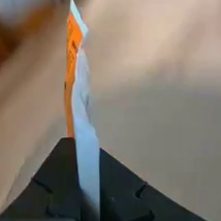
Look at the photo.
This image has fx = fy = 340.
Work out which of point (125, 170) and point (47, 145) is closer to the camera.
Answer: point (125, 170)
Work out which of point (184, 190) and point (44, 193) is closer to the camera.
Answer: point (44, 193)
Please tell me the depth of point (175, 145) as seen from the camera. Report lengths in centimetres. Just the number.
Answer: 29.3
